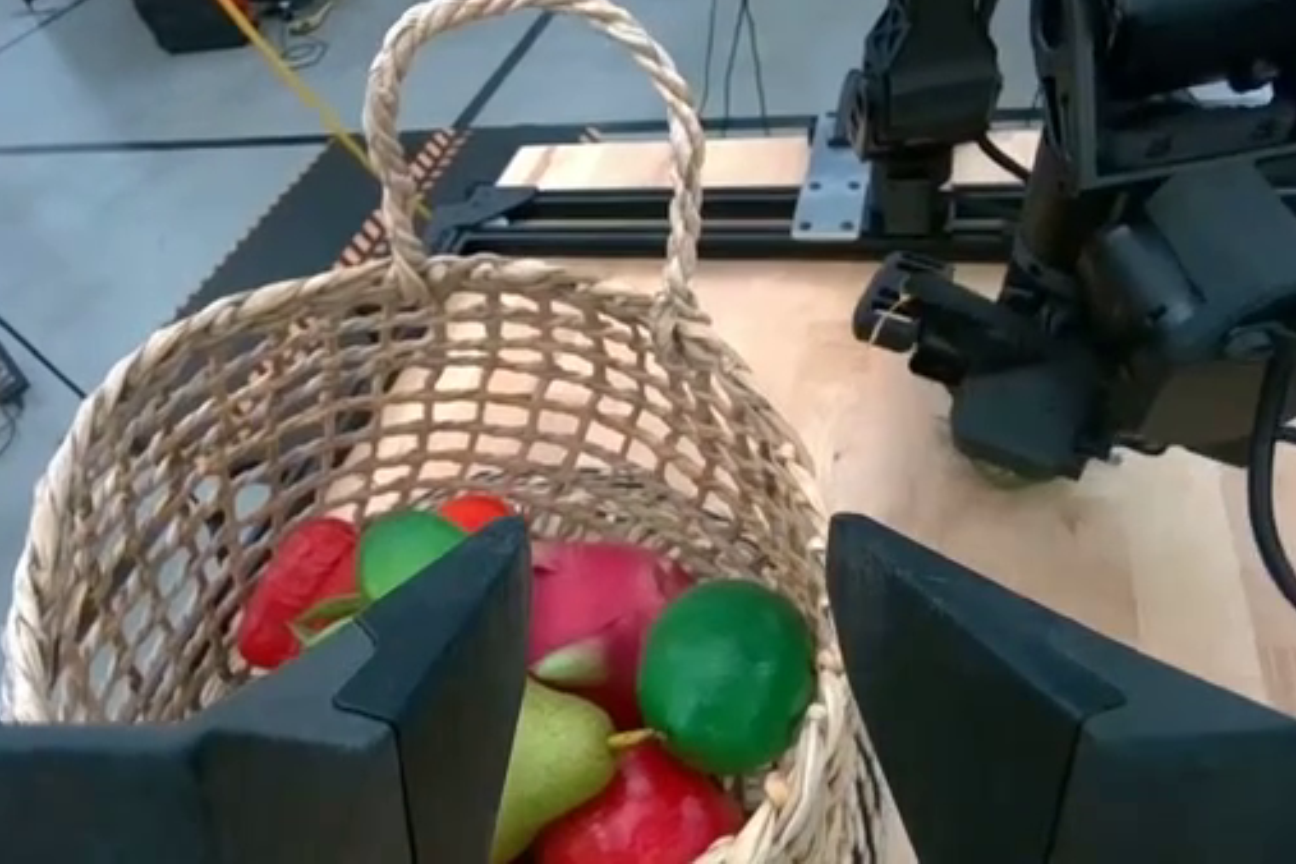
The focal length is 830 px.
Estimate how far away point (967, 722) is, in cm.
7.3
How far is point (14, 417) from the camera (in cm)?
222.7
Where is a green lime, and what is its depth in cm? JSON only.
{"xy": [727, 660], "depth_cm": 29.5}
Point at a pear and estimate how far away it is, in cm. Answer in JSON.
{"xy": [563, 763], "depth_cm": 28.3}
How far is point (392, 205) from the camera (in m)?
0.308
